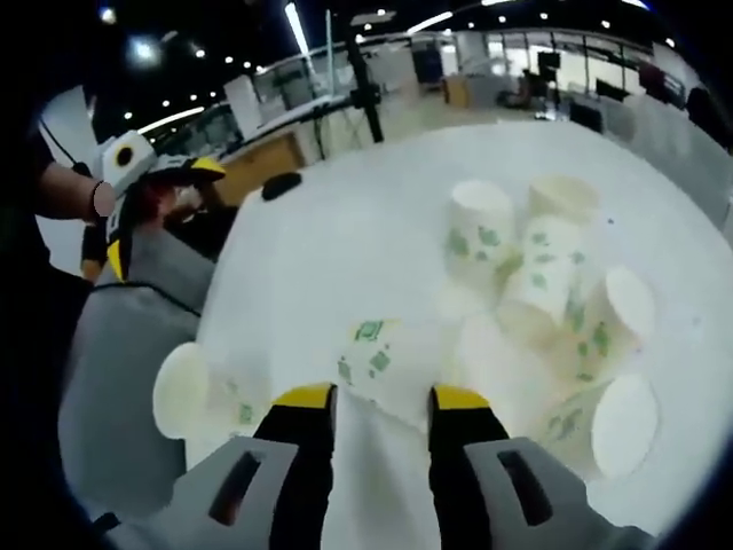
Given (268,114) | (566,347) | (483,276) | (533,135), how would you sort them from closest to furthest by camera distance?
(566,347) < (483,276) < (533,135) < (268,114)

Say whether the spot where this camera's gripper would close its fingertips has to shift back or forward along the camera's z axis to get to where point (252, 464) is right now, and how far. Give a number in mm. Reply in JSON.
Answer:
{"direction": "back", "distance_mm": 80}

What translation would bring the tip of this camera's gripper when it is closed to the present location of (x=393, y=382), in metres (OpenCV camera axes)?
(-0.004, -0.004, -0.015)

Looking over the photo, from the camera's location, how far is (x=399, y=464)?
128mm

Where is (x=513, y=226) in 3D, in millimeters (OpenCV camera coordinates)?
(105, -41, 165)

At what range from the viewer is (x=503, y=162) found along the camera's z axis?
0.375 meters

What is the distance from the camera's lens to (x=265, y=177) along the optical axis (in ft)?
5.160

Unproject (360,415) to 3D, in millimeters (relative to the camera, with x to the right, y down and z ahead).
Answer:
(-14, 100, 159)

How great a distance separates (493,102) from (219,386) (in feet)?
17.650

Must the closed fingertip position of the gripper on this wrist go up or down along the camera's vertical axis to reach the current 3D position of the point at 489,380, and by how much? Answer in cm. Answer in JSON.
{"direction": "down", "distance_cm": 1.9}

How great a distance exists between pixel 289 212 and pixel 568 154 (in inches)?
24.67

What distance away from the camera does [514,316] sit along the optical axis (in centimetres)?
15.6

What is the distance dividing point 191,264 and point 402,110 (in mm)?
5180

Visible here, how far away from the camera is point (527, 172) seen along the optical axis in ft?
1.107

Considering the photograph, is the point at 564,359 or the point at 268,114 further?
the point at 268,114

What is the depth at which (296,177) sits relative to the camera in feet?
1.579

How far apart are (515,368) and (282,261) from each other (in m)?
0.291

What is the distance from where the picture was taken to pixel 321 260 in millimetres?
287

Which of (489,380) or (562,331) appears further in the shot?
(489,380)

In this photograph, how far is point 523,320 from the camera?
0.489ft

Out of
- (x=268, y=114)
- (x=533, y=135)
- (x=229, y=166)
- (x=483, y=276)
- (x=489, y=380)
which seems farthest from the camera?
(x=268, y=114)

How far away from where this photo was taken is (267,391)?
18.4 cm

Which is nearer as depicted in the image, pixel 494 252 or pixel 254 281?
pixel 494 252

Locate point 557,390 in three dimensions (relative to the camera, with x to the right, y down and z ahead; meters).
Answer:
(0.132, 0.083, 0.131)

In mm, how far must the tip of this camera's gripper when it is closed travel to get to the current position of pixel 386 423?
53

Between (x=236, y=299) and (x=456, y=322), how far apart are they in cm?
26.3

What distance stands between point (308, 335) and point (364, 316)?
0.056 meters
